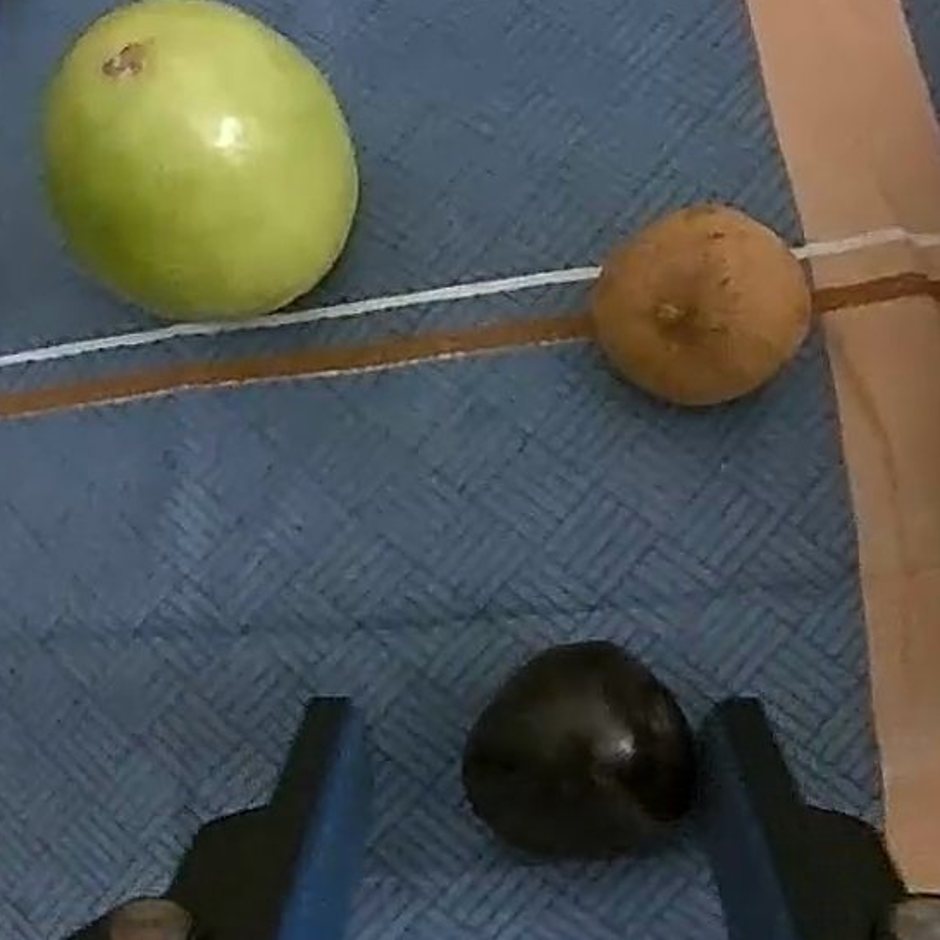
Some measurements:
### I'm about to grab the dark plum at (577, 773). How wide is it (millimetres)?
26 mm

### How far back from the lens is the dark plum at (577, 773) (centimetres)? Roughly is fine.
11 cm

